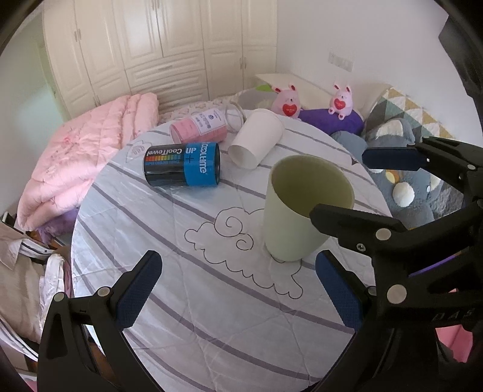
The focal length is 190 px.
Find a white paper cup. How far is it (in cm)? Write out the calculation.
Position in the image: (262, 131)
Opposite edges: (240, 129), (270, 149)
Span in the image = √((270 − 240)² + (149 − 129)²) = 36 px
Actual span ≈ 5.7 cm
Depth = focal length × actual span / span in the image = 190 × 5.7 / 36 = 30.1 cm
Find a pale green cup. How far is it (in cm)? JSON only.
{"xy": [301, 181], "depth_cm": 18.0}
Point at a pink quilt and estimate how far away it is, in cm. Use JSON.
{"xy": [81, 147], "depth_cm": 68.7}
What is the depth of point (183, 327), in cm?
15.6
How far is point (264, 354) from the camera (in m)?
0.14
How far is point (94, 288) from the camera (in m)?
0.17
